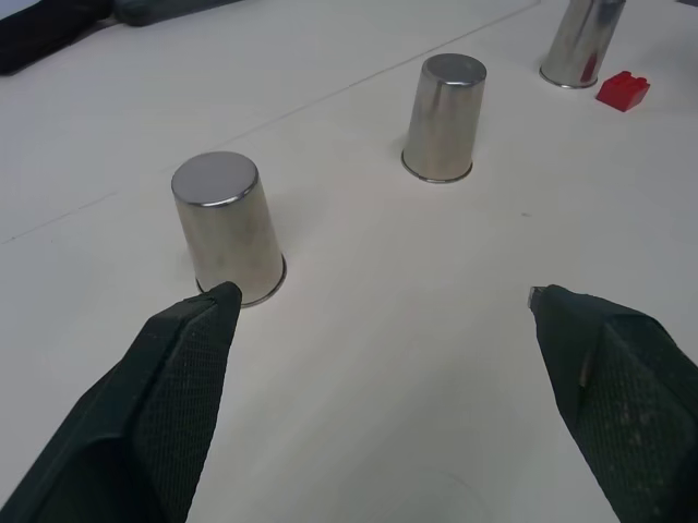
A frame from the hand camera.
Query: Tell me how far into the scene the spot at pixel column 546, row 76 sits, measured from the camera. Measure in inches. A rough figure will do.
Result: Depth: 17 in.
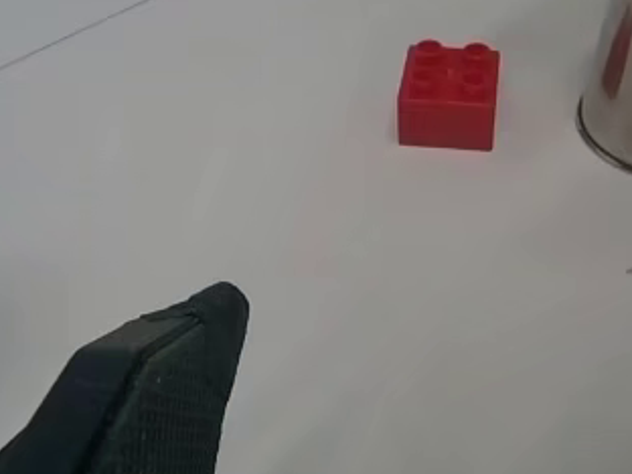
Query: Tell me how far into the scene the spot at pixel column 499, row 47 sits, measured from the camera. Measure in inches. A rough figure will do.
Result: Depth: 12 in.
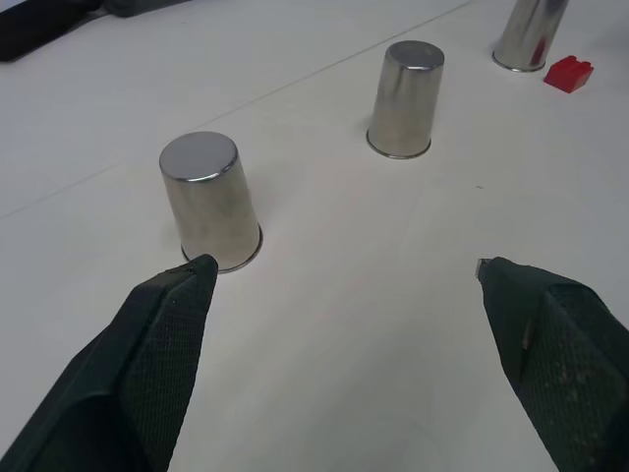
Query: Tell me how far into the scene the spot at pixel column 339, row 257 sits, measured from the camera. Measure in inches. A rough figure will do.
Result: Depth: 10 in.
